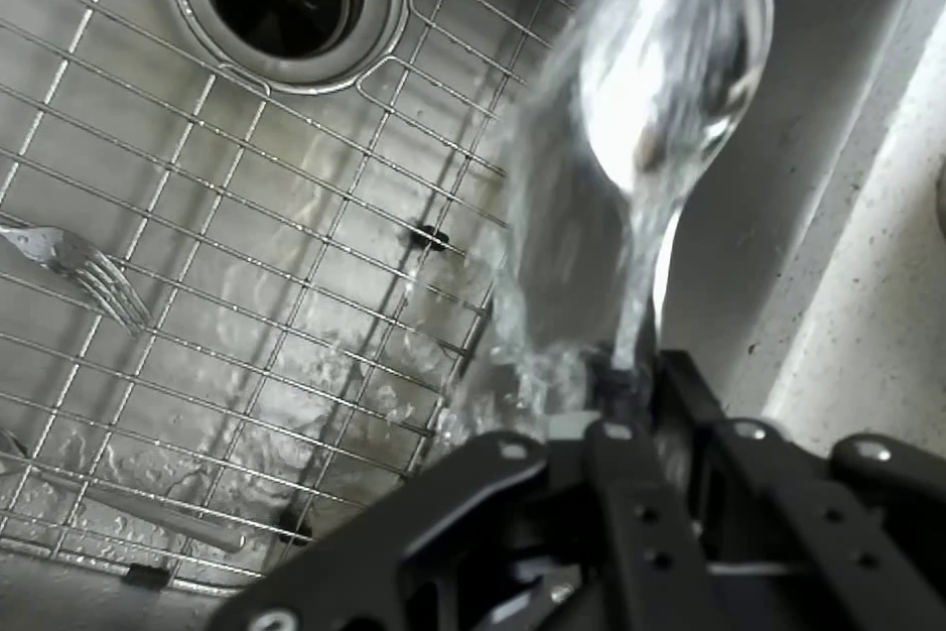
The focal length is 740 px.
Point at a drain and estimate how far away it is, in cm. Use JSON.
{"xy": [293, 16], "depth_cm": 41.0}
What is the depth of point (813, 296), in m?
0.27
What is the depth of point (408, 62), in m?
0.43
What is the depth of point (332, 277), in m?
0.43
